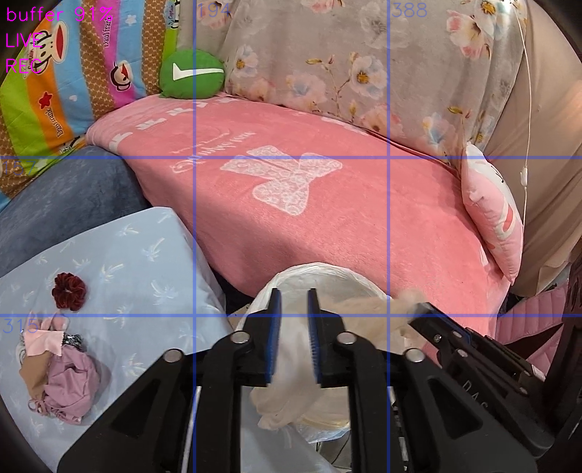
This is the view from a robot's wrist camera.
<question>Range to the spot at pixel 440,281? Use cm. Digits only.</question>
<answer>34.9</answer>
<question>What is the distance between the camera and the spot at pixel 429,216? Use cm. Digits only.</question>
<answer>47.6</answer>
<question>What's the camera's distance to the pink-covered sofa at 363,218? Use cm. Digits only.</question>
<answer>42.9</answer>
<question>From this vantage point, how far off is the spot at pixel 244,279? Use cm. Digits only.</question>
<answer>47.5</answer>
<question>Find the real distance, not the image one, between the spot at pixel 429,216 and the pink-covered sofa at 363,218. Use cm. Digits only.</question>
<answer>19.8</answer>
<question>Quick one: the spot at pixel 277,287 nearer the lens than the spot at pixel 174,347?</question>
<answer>no</answer>
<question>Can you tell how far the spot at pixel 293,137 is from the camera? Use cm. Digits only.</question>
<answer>63.3</answer>
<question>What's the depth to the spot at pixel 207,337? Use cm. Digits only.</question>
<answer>25.8</answer>
